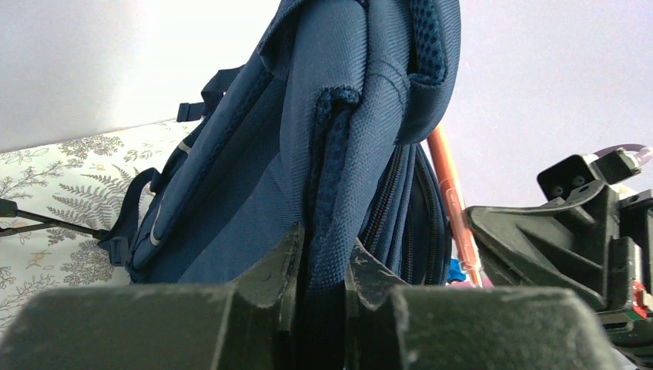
(1) Of the spot at (488,113) and the spot at (189,27), which has the smaller depth?
Solution: the spot at (189,27)
(2) So how far away from us is the spot at (108,144) in this picture? Roughly is fine.
Solution: 51 centimetres
(3) Is the spot at (517,39) set back farther from the camera than the spot at (320,160)?
Solution: yes
(4) Depth of the spot at (414,279) from the viewer? Roughly is fine.
Solution: 18 centimetres
(5) Judge whether the spot at (609,290) lies more than 10 centimetres away from the camera.
Solution: yes
(6) Distance, the spot at (320,160) to the spot at (609,290)? Roughly is fine.
Solution: 18 centimetres
